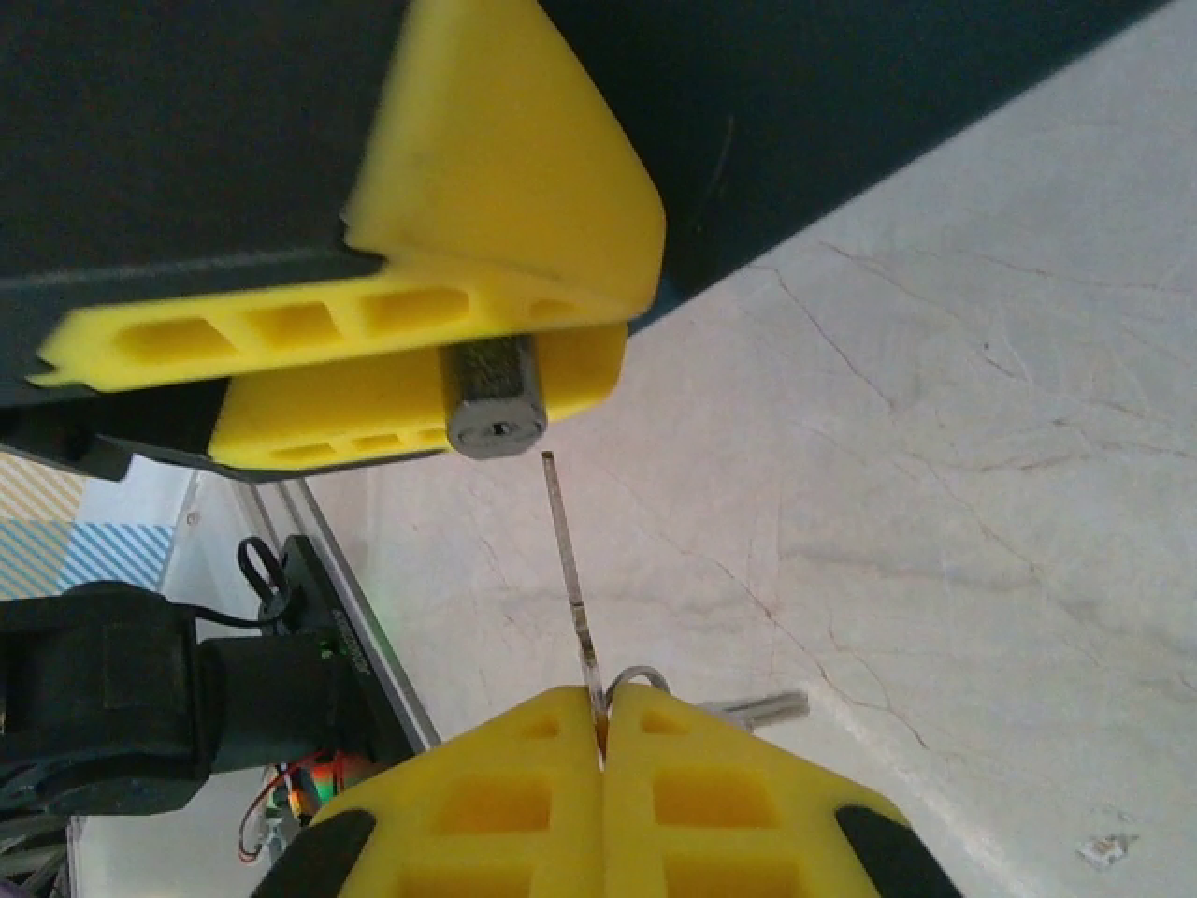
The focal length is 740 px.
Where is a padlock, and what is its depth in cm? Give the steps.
Location: (490, 399)
Edges: (456, 402), (538, 393)
Apparent size = sqrt((538 - 456)^2 + (402 - 393)^2) = 82 px
Physical size: about 1.0 cm
Distance = focal length * physical size / apparent size = 740 * 1.0 / 82 = 9.0 cm
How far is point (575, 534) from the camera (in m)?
0.28
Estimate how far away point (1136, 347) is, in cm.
15.6
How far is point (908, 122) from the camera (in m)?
0.20
